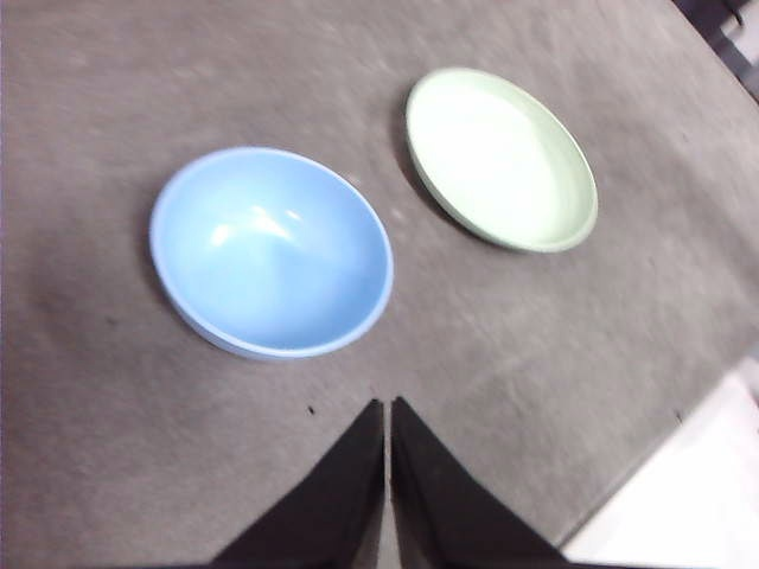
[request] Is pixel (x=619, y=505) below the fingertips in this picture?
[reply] Yes.
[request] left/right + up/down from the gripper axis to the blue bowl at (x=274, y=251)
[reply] Left by 7.6 centimeters, down by 3.2 centimeters.
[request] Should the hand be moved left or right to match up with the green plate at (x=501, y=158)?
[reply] Right.
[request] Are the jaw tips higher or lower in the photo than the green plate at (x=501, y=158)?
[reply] Lower.
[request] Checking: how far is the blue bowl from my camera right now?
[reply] 35.3 centimeters.
